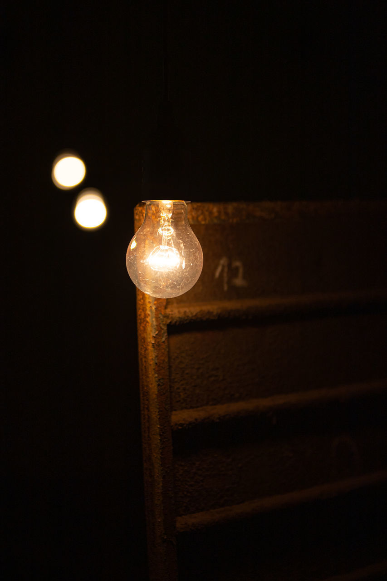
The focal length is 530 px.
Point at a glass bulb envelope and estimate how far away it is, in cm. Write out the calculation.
Position in the image: (164, 251)
Endpoints: (162, 297), (167, 199)
Size in the image = √((167 − 162)² + (297 − 199)²) = 98 px
True size ≈ 7.6 cm
Distance = focal length × true size / size in the image = 530 × 7.6 / 98 = 41.1 cm
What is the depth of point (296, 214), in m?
0.505
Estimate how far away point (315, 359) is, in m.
0.522
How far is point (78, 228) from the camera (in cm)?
50.7
